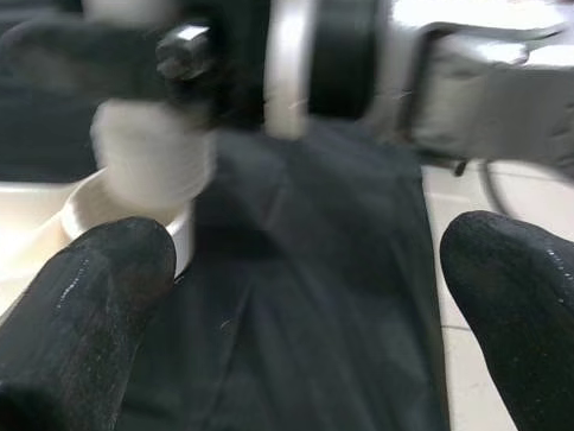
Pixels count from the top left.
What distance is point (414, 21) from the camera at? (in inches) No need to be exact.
I'd say 5in.
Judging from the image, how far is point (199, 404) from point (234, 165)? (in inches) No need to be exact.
It's about 6in.
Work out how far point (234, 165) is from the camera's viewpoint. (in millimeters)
I'd estimate 301mm.
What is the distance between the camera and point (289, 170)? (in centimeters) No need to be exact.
I'd estimate 30cm.
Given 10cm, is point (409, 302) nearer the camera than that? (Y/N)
N.
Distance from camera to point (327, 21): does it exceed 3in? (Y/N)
Y.
